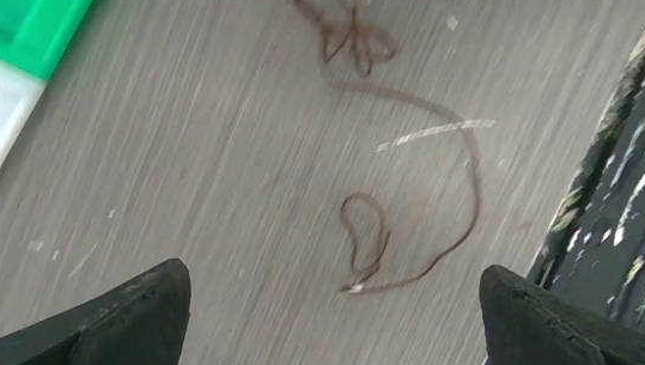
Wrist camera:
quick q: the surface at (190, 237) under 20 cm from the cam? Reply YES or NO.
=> NO
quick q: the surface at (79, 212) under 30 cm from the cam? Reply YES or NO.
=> NO
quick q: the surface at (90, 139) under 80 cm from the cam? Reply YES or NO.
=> YES
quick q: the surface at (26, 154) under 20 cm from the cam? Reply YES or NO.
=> NO
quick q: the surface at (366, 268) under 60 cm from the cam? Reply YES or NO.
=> YES
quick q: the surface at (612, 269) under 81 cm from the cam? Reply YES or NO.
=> YES
